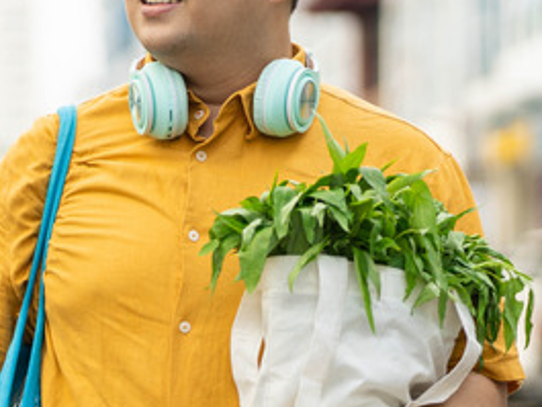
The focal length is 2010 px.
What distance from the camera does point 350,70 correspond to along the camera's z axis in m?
65.4

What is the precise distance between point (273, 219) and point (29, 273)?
51 centimetres

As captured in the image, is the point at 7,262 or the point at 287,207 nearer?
the point at 287,207

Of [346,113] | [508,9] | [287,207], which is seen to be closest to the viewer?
[287,207]

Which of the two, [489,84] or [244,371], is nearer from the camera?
[244,371]

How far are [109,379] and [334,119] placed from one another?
1.49 feet

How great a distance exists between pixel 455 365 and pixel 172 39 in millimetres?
550

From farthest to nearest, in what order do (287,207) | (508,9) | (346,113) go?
(508,9) > (346,113) > (287,207)

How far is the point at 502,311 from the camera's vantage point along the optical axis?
7.84 ft

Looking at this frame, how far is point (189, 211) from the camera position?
253cm

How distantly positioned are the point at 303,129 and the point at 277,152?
55 mm

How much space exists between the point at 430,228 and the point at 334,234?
0.36ft

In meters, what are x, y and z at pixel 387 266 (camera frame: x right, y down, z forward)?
(0.13, 0.07, 2.28)

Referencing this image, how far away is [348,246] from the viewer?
2.28 metres

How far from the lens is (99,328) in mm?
2518

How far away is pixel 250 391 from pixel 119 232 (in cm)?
34

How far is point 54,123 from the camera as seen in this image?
2685 mm

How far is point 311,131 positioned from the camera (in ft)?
8.55

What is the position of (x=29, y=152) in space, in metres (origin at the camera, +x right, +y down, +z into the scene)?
(-0.32, -0.07, 2.67)

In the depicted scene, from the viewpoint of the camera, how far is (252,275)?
7.42ft

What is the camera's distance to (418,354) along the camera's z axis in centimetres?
231

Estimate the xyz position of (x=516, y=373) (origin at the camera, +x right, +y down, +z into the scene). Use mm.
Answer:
(307, 212, 2514)
